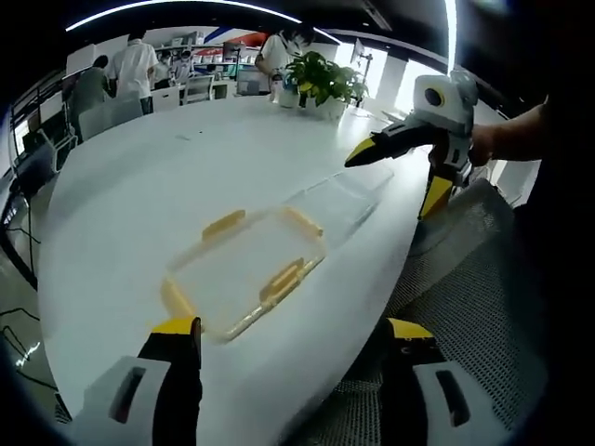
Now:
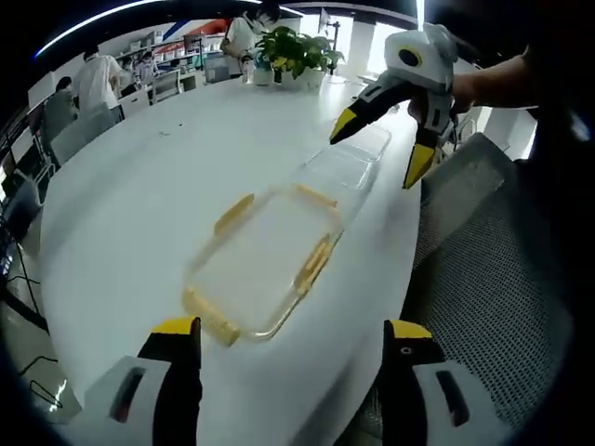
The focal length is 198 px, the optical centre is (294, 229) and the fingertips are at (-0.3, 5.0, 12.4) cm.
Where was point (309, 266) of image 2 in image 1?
[275, 283]
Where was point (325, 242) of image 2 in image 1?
[298, 265]
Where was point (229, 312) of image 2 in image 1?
[200, 310]
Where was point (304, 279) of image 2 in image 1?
[270, 295]
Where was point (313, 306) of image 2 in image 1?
[276, 321]
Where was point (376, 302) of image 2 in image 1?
[338, 331]
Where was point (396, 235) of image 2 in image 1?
[376, 271]
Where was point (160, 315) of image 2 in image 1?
[141, 304]
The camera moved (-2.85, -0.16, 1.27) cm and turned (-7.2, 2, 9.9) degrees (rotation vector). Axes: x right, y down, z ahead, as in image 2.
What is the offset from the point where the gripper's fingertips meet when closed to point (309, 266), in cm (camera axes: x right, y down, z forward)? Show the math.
Same point in image 1: (275, 283)
Lens distortion: small
With the camera's turn undone = (275, 283) rotated by (7.2, -2, -9.9) degrees = (276, 260)
Shift in x = 276 - 309 = -33 px
Pixels from centre = 276 - 294 = -18 px
Depth = (focal length × move right - pixels from centre × move ahead) / shift = (198 × (-2.85) - (-18) × 1.27) / (-33) = (-564.3 - (-22.86)) / (-33) = -541.44 / (-33) = 16.4 cm
Right of the camera = (x - centre x) × depth / focal length = (309 - 294) × 16.4 / 198 = 1.2 cm
Down from the camera = (y - centre y) × depth / focal length = (266 - 229) × 16.4 / 198 = 3.1 cm
Offset = (right, down, depth) - fingertips = (1.2, 3.1, 16.4) - (-0.3, 5.0, 12.4) = (1.5, -1.9, 4.0) cm
Would the fingertips close on that exact spot? no
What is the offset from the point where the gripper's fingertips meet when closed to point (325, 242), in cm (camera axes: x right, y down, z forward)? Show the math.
Same point in image 1: (298, 265)
Lens distortion: small
With the camera's turn undone = (298, 265) rotated by (7.2, -2, -9.9) degrees = (295, 239)
Shift in x = 295 - 325 = -30 px
Pixels from centre = 295 - 294 = 1 px
Depth = (focal length × move right - pixels from centre × move ahead) / shift = (198 × (-2.85) - 1 × 1.27) / (-30) = (-564.3 - 1.27) / (-30) = -565.57 / (-30) = 18.9 cm
Right of the camera = (x - centre x) × depth / focal length = (325 - 294) × 18.9 / 198 = 3.0 cm
Down from the camera = (y - centre y) × depth / focal length = (242 - 229) × 18.9 / 198 = 1.2 cm
Offset = (right, down, depth) - fingertips = (3.0, 1.2, 18.9) - (-0.3, 5.0, 12.4) = (3.3, -3.8, 6.5) cm
Would the fingertips close on that exact spot? no
